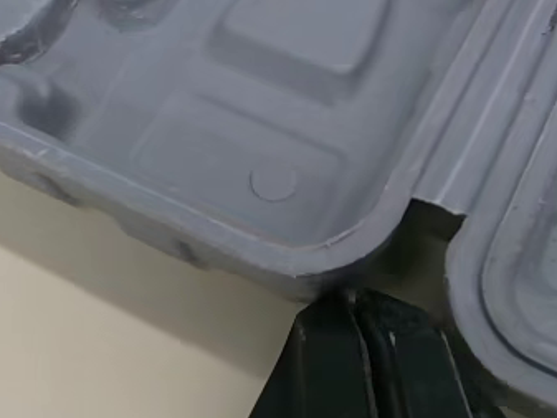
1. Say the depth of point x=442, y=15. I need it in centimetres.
11.9 cm
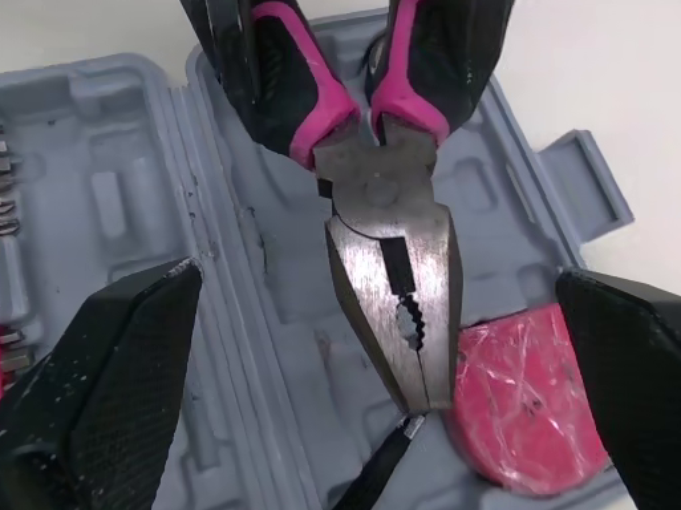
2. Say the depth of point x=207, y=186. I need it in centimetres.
18.4 cm
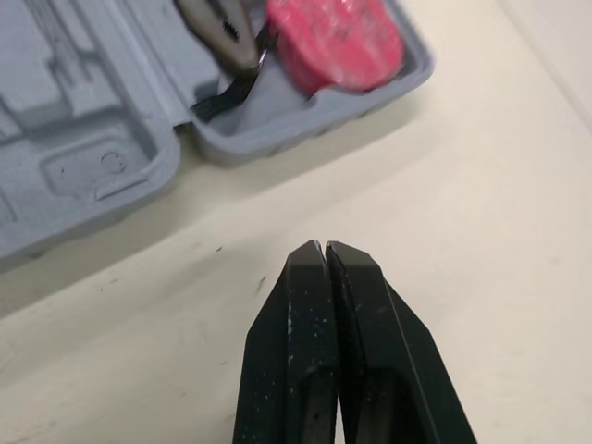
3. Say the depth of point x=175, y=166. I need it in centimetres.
11.7 cm
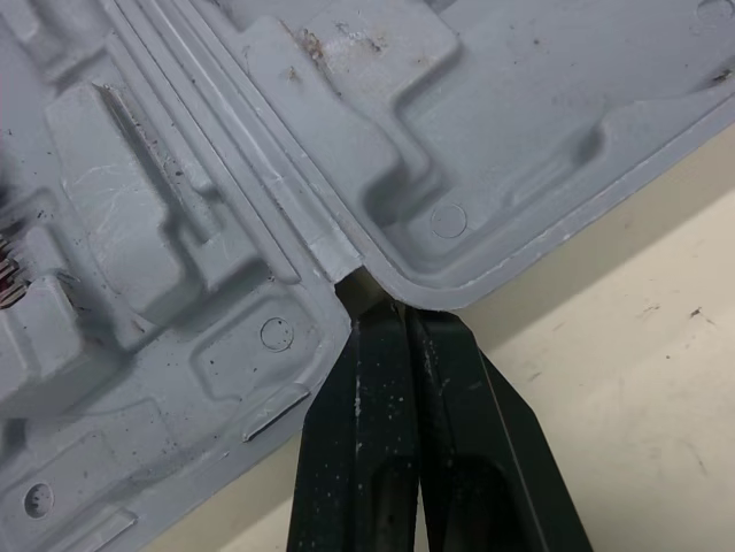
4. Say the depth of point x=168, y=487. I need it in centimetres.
8.6 cm
